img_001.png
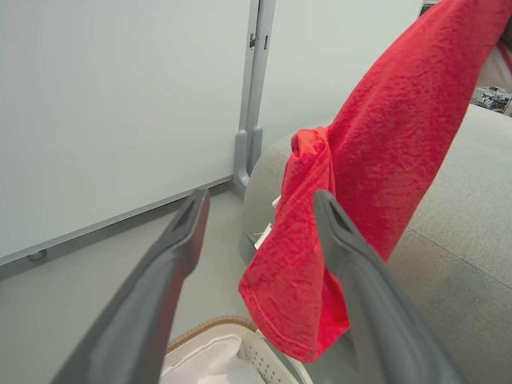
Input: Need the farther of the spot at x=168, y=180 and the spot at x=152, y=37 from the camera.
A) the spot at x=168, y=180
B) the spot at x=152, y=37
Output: A
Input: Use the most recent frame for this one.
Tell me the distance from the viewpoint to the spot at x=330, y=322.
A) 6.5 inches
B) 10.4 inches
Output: B
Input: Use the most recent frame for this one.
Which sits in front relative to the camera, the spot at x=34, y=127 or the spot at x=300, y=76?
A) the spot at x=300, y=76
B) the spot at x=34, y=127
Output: B
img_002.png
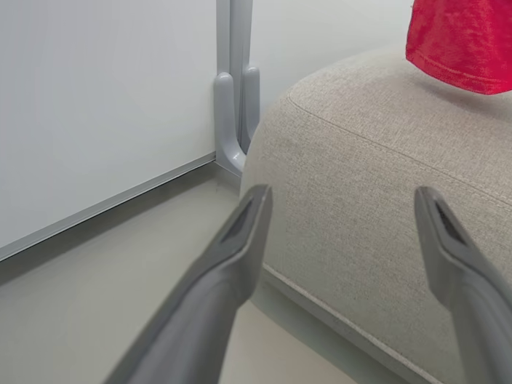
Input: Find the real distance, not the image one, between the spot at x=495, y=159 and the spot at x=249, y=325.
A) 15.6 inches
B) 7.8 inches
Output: A
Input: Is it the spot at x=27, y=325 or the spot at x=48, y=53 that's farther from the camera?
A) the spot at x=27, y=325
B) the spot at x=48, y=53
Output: A
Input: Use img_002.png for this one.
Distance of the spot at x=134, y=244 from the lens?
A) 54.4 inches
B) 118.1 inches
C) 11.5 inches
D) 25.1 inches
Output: D
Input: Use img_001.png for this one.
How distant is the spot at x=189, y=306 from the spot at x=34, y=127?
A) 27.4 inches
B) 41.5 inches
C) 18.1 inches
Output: C
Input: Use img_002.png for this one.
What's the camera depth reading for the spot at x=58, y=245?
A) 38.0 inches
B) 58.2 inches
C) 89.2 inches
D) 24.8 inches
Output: D
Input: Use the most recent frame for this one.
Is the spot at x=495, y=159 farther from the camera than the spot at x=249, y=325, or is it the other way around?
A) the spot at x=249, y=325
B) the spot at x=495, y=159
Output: A
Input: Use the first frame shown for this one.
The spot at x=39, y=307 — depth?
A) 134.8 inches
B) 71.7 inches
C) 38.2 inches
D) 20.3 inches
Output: D
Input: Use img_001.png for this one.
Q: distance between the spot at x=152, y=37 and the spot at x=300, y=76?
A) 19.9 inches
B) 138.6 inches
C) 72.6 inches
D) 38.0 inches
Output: A
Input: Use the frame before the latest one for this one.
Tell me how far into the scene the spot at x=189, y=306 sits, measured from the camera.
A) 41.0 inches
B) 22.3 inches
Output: B
